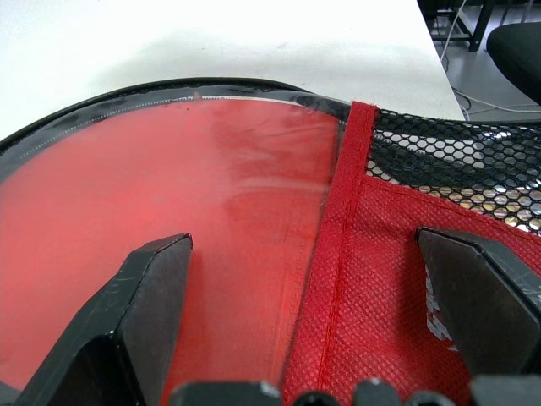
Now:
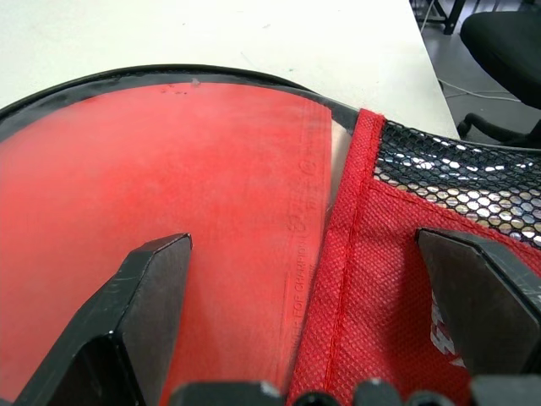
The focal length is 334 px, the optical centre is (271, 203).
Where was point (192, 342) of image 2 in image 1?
moved
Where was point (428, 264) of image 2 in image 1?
on the gripper
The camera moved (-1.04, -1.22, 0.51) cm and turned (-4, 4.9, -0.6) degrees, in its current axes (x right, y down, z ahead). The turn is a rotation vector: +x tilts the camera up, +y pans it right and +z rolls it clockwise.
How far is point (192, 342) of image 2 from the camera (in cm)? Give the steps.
Same point in image 1: it moved, so can't triangulate
Depth by eye: about 9.1 cm
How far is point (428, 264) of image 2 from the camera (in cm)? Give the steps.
Same point in image 1: it moves with the camera, so can't triangulate
Depth by eye: about 9.7 cm
